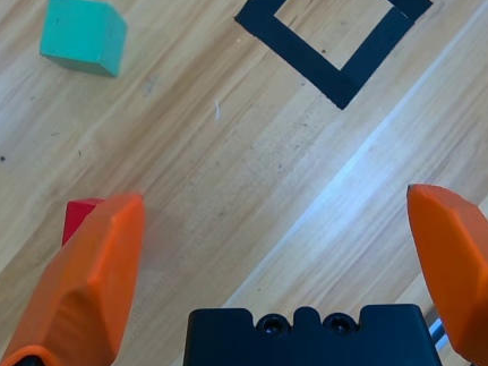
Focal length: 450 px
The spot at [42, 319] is 241 millimetres above the tabletop.
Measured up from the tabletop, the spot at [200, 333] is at 247 millimetres.
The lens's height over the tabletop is 324 millimetres.
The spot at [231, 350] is 250 millimetres above the tabletop.
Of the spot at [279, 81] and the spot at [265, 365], the spot at [279, 81] is lower.
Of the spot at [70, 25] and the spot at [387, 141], the spot at [387, 141] is lower.
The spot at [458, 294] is 215 millimetres above the tabletop.
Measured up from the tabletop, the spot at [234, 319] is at 244 millimetres.
